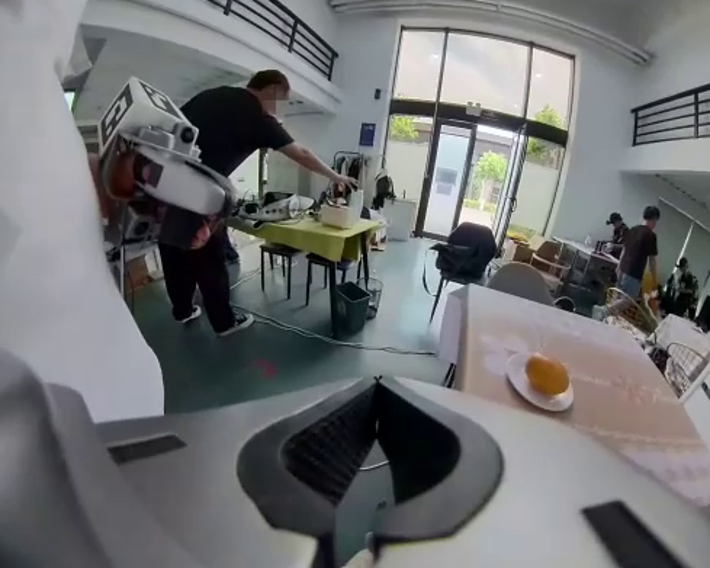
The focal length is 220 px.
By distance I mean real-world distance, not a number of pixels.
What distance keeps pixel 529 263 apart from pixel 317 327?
3.34 m

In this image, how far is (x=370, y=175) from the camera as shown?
12.807 feet

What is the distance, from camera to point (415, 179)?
3951 millimetres

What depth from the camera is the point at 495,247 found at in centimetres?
165.5

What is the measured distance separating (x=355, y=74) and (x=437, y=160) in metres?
2.40

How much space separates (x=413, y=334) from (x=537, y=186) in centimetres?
394.5

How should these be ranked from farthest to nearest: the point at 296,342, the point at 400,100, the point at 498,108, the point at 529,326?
the point at 400,100 > the point at 498,108 > the point at 296,342 > the point at 529,326

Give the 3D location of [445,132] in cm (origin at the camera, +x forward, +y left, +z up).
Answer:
(340.5, -164.9, 288.2)

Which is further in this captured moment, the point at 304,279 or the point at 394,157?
the point at 394,157

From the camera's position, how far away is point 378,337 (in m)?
1.61

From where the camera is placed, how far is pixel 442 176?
377.7 cm

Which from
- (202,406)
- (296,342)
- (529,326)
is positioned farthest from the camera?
(296,342)

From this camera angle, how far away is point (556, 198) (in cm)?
284.9

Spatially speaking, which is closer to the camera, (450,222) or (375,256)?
(375,256)

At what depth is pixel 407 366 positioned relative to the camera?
4.463ft

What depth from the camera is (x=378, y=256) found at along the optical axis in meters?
3.25

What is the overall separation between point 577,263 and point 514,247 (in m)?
1.04

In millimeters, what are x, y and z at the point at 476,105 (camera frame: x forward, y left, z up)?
(2892, -2135, 3268)

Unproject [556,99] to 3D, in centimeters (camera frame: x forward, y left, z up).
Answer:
(219.0, -356.2, 336.9)

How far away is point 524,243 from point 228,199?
409.8cm

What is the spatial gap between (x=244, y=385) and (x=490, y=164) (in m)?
4.76

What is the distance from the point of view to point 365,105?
3468 millimetres

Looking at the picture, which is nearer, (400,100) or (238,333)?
(238,333)
